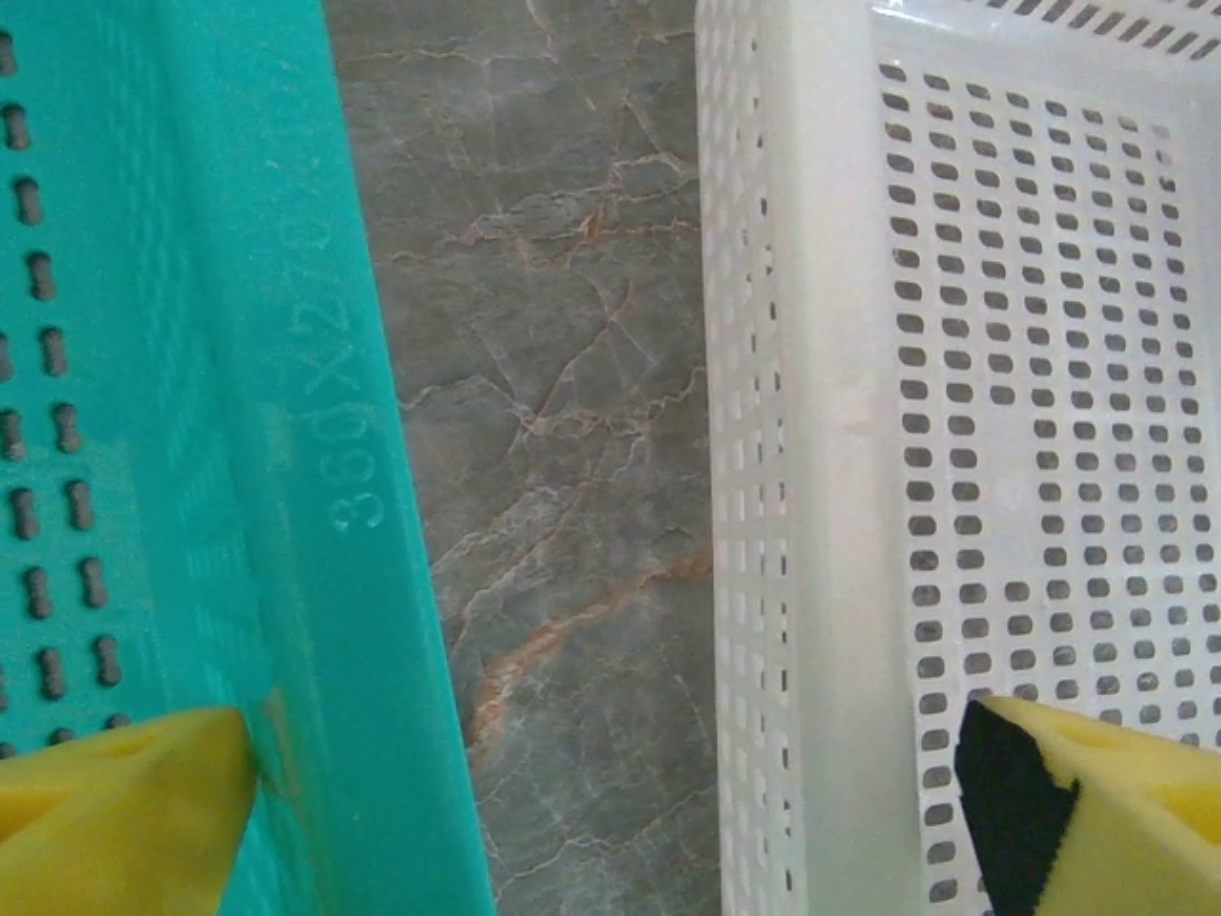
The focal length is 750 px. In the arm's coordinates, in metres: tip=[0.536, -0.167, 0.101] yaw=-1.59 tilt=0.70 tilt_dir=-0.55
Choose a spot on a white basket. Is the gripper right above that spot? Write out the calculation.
White basket: pixel (960, 224)
Going straight down, the gripper lands at: (476, 665)
Offset right in the picture ≈ 0.132 m
Offset up in the picture ≈ 0.116 m
Picture right, in the arm's axes = (cos(yaw), sin(yaw)) = (cos(-1.59), sin(-1.59)) = (-0.019, -1.000)
Picture up, in the arm's axes = (-sin(yaw), cos(yaw)) = (1.000, -0.019)
Move = offset right × picture right + offset up × picture up = 0.132 × (-0.019, -1.000) + 0.116 × (1.000, -0.019) = (0.113, -0.134) m
Goal = tip + move = (0.536, -0.167) + (0.113, -0.134) = (0.649, -0.301) m
Distance to move = √(0.113² + (-0.134)²) = 0.175 m
Lined up (within 0.02 m)? 0.175 ≥ 0.02, so no
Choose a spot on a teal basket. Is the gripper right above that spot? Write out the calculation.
Teal basket: pixel (256, 506)
Going straight down, the gripper lands at: (476, 665)
Offset right in the picture ≈ -0.041 m
Offset up in the picture ≈ 0.027 m
Picture right, in the arm's axes = (cos(yaw), sin(yaw)) = (cos(-1.59), sin(-1.59)) = (-0.019, -1.000)
Picture up, in the arm's axes = (-sin(yaw), cos(yaw)) = (1.000, -0.019)
Move = offset right × picture right + offset up × picture up = -0.041 × (-0.019, -1.000) + 0.027 × (1.000, -0.019) = (0.028, 0.040) m
Goal = tip + move = (0.536, -0.167) + (0.028, 0.040) = (0.564, -0.127) m
Distance to move = √(0.028² + 0.040²) = 0.049 m
Lined up (within 0.02 m)? 0.049 ≥ 0.02, so no
